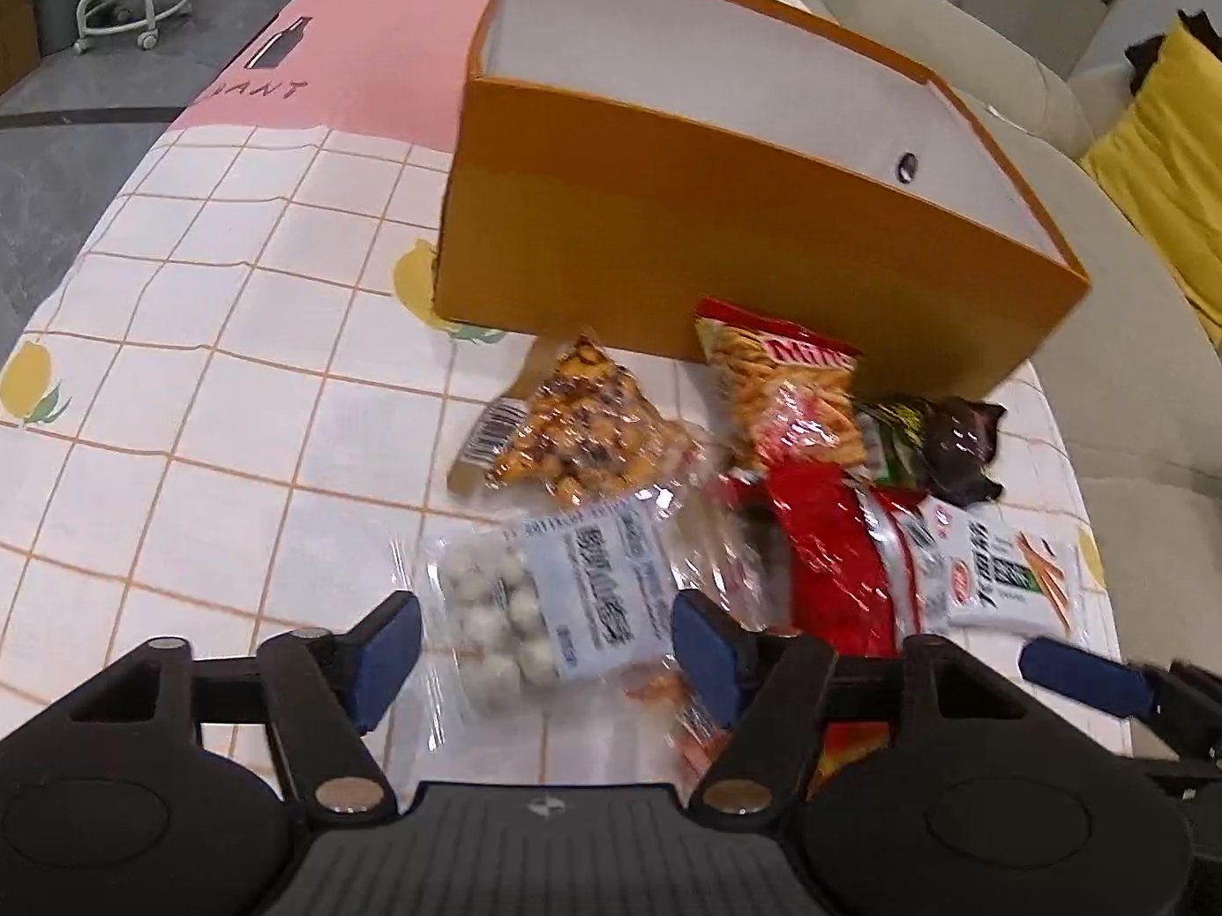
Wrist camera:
Hey, can you tell me if the white label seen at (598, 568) is narrower than 2 centimetres? Return a boolean.
Answer: false
Which vertical direction in the frame gets the orange box seen at (667, 138) over to the white label?
Answer: down
